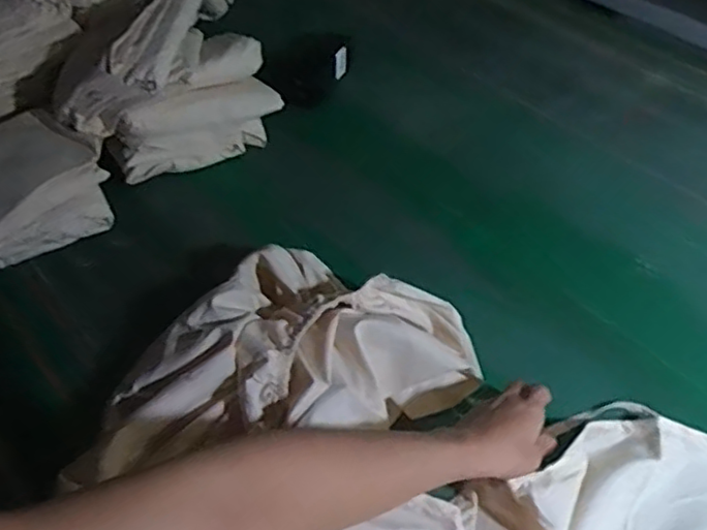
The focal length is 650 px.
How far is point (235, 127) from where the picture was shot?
3.170ft

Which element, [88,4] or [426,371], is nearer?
[426,371]

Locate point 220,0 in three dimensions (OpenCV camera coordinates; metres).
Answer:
(-0.243, -0.484, 1.176)

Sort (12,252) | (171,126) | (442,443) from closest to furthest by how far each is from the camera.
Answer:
(442,443)
(12,252)
(171,126)

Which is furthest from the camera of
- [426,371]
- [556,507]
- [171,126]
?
[171,126]

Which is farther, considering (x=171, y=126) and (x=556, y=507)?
(x=171, y=126)

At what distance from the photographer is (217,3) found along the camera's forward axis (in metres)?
1.163

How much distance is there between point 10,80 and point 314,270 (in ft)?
1.781

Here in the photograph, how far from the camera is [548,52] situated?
1219 mm

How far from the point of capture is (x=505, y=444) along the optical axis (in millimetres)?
575

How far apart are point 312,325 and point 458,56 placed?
68.4 cm

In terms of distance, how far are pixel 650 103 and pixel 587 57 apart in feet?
0.556

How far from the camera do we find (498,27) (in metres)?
1.244

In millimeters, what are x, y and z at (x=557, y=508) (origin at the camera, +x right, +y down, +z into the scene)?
(185, 223, 612)

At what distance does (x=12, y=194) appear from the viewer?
829 mm

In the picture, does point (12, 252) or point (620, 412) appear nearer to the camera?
point (620, 412)

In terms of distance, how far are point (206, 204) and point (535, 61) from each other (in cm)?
65.4

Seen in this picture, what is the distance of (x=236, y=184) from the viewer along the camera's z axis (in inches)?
37.93

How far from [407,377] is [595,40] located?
904 mm

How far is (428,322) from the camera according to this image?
75.4 cm

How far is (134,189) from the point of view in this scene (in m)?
0.918

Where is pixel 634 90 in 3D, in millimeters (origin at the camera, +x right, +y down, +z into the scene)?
(471, -295, 1138)

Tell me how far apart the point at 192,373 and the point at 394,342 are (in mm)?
209
